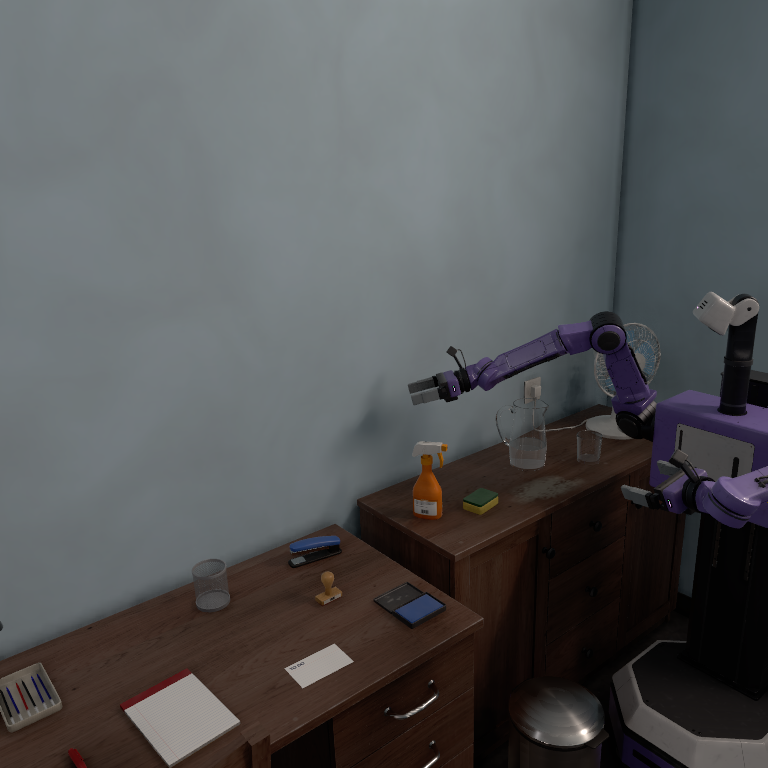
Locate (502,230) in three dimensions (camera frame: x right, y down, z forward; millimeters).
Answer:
(379, -491, 2309)

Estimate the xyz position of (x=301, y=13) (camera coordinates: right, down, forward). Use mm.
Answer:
(-196, -878, 1711)

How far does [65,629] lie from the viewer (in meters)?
1.685

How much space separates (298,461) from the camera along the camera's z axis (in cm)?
200.3

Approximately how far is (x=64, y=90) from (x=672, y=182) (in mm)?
1949

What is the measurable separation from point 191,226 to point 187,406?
429 mm

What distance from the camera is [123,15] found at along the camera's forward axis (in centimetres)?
146.8

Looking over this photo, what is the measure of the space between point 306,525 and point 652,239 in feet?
5.241

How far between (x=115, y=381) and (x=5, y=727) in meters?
0.722

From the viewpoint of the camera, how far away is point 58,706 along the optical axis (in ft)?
4.708

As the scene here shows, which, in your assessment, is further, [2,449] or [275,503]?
[275,503]

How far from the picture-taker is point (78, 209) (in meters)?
1.497

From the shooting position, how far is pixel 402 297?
2.107 meters

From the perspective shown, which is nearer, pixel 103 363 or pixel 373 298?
pixel 103 363

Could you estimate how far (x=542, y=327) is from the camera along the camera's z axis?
2548mm

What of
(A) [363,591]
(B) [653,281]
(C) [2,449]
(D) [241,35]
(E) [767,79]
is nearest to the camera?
(C) [2,449]

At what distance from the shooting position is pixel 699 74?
92.17 inches

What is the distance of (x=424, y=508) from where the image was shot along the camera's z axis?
6.596ft

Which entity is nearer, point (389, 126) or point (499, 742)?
point (389, 126)

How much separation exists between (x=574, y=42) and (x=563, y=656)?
1.977 metres

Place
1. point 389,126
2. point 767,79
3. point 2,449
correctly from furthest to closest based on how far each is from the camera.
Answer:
point 767,79, point 389,126, point 2,449

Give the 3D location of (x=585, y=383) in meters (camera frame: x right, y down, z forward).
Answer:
(0.779, -0.002, 2.791)

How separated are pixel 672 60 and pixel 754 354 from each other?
3.331 feet
